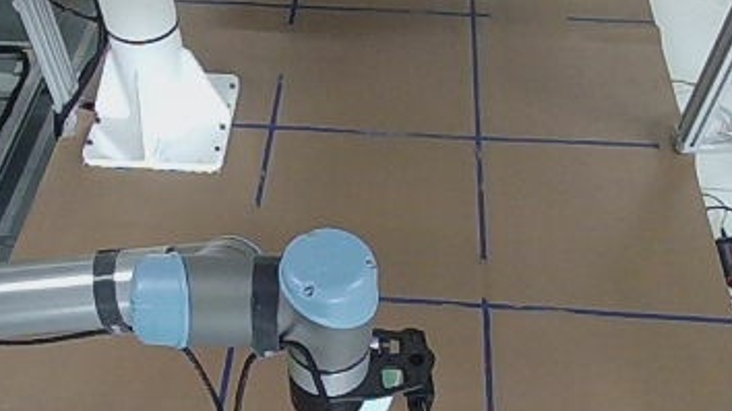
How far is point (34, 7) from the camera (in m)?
1.271
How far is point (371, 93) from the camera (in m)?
1.552
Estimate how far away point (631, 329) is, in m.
1.220
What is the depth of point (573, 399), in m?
1.144
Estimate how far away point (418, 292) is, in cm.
125.9
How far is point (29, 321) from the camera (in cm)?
72.0
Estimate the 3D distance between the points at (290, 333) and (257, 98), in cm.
105.2
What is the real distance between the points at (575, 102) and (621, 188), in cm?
24.2
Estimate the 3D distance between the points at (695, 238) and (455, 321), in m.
0.464
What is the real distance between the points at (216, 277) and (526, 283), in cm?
78.6
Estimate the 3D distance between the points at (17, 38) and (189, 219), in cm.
42.2
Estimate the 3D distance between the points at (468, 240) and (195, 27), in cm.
81.0
